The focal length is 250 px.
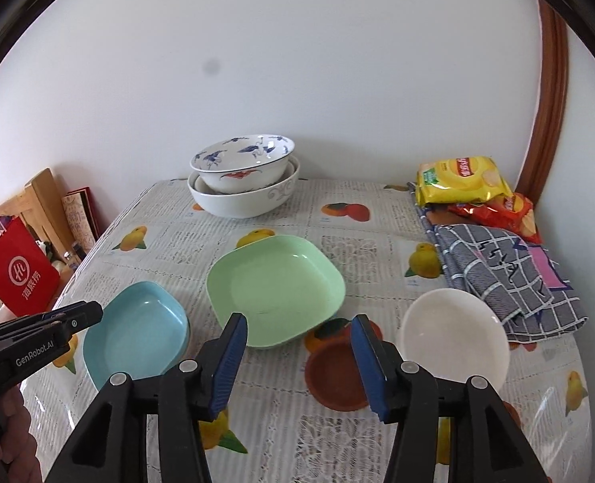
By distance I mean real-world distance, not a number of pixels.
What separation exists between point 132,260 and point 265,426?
0.323m

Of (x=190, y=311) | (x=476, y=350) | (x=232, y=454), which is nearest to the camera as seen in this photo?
(x=232, y=454)

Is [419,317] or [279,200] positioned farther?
[279,200]

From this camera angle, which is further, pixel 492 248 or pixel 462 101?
pixel 462 101

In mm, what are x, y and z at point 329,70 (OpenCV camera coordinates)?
(59, -328, 386)

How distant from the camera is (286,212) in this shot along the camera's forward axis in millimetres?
419

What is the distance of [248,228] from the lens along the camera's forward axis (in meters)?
0.376

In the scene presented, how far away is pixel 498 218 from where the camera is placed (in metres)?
0.336

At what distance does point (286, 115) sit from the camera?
1.476ft

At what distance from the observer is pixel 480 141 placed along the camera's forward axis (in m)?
0.411

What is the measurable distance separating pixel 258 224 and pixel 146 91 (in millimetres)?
441

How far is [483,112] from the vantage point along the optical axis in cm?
36.9

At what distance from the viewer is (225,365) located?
0.077 m

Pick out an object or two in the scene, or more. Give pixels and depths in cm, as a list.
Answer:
- blue-patterned bowl (242,161): 46.8 cm
- green plate (274,288): 29.4 cm
- small brown saucer (334,376): 19.7 cm
- checked cloth (510,264): 26.2 cm
- larger white bowl (242,200): 34.6 cm

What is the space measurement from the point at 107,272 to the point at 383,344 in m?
0.420

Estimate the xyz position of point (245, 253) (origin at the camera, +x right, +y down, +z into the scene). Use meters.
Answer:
(-0.066, 0.015, 0.311)

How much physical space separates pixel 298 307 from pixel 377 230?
188mm

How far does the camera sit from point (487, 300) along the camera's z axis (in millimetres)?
204
